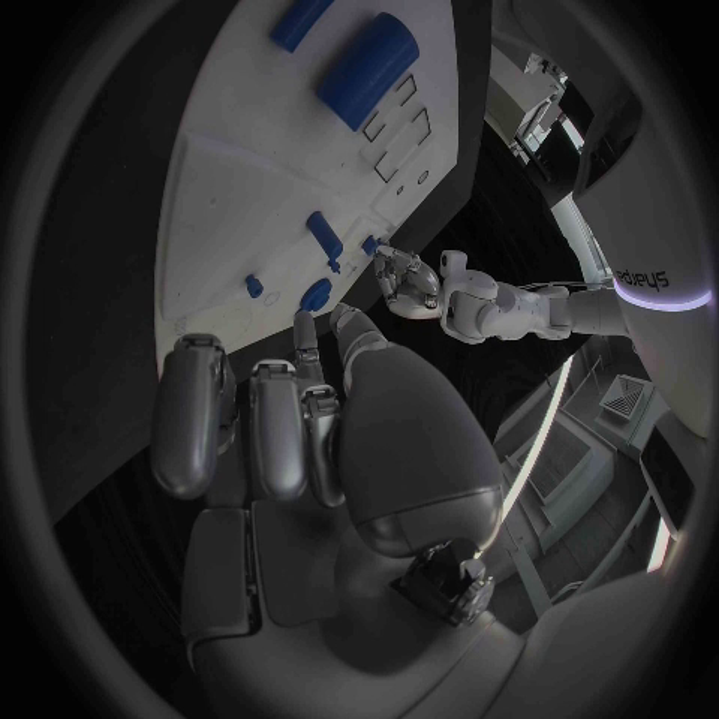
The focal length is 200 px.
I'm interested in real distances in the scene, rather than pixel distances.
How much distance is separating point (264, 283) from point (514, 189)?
1669mm

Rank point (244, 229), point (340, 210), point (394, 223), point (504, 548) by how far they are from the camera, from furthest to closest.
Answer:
point (504, 548), point (394, 223), point (340, 210), point (244, 229)

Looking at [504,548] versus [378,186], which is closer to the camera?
[378,186]

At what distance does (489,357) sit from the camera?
1.20 metres

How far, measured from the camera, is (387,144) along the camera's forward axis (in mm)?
135

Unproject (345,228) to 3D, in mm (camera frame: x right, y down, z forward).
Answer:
(-11, -131, 232)

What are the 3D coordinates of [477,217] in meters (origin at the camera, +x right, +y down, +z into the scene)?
(0.830, -0.768, 1.095)

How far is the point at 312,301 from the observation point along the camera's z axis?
311 millimetres

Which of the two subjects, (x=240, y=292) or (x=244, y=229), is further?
(x=240, y=292)

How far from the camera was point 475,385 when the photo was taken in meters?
1.28

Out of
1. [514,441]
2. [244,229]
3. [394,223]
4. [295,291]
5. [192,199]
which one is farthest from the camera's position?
[514,441]

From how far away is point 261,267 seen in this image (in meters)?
0.16

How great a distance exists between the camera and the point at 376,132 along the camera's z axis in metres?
0.12

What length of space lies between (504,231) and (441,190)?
3.892 ft

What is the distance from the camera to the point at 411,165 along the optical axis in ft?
0.66

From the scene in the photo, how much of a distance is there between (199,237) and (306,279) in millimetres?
177

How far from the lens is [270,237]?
0.14 metres

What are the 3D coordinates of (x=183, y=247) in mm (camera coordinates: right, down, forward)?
(-102, -53, 87)

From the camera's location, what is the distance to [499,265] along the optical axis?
1.14 m

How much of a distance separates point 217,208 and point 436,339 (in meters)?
1.02

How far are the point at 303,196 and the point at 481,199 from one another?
4.915ft

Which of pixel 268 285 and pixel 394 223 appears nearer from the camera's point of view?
pixel 268 285

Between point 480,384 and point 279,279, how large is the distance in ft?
4.79
